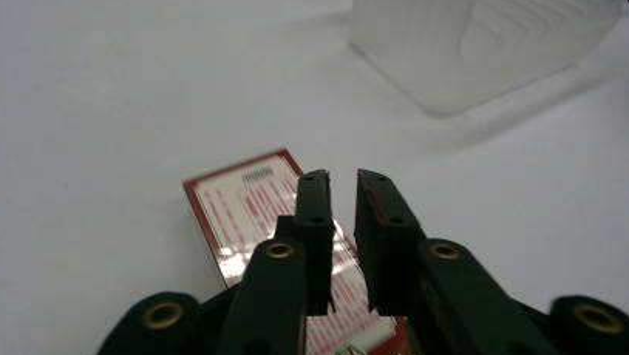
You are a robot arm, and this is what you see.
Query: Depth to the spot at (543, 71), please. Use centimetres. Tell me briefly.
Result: The distance between the lens and the spot at (543, 71) is 30.1 centimeters.
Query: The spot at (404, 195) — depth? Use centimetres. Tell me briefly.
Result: From where the picture was taken, the spot at (404, 195) is about 20.7 centimeters away.
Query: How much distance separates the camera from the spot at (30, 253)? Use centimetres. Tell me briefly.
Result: The spot at (30, 253) sits 15.7 centimeters from the camera.
